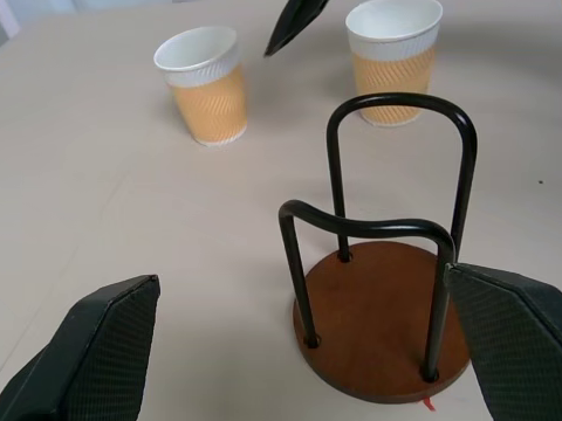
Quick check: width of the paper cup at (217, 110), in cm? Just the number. 5.8
